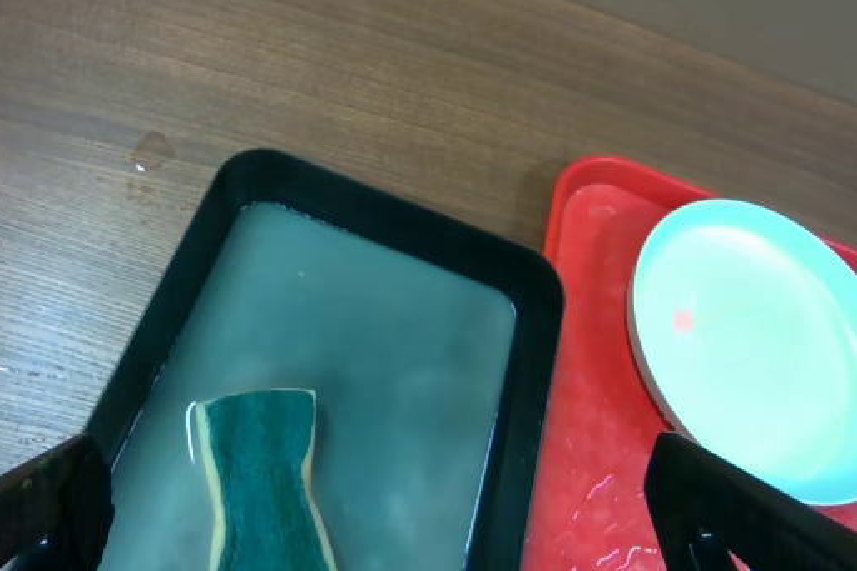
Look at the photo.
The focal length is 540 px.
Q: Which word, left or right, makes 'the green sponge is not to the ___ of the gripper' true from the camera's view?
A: right
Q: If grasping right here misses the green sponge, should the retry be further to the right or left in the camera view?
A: left
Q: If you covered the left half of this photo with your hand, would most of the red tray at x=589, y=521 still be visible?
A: yes
